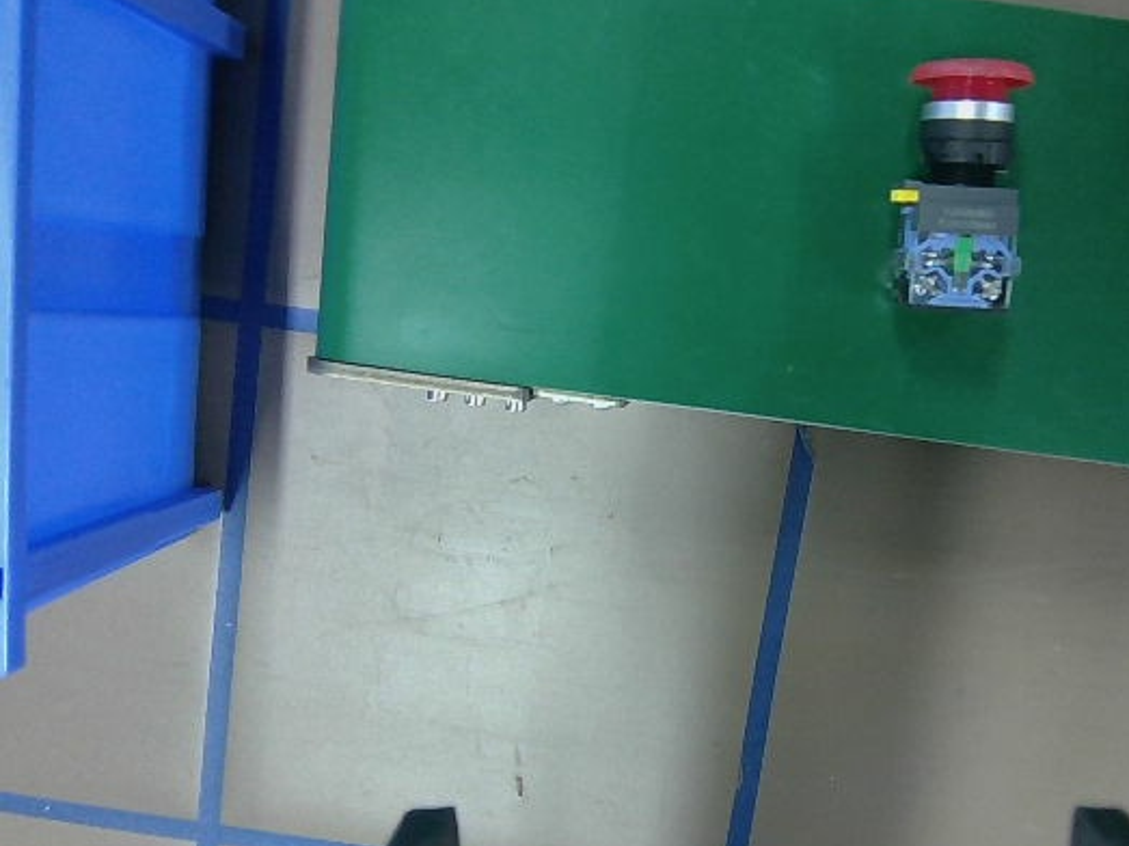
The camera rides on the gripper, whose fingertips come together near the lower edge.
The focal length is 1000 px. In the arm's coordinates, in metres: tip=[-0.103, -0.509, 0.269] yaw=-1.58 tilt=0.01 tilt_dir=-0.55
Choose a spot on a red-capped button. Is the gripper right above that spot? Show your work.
Red-capped button: at (957, 76)
Going straight down, the gripper lands at: (727, 534)
Gap right in the image ≈ 0.075 m
Gap up in the image ≈ 0.164 m
Image right, in the arm's axes = (cos(yaw), sin(yaw)) = (cos(-1.58), sin(-1.58)) = (-0.009, -1.000)
Image up, in the arm's axes = (-sin(yaw), cos(yaw)) = (1.000, -0.009)
Move = gap right * image right + gap up * image up = 0.075 * (-0.009, -1.000) + 0.164 * (1.000, -0.009) = (0.163, -0.076) m
New position = tip + move = (-0.103, -0.509) + (0.163, -0.076) = (0.060, -0.585) m
Distance to move = sqrt(0.163^2 + (-0.076)^2) = 0.180 m
Lined up (within 0.02 m)? 0.180 >= 0.02, so no
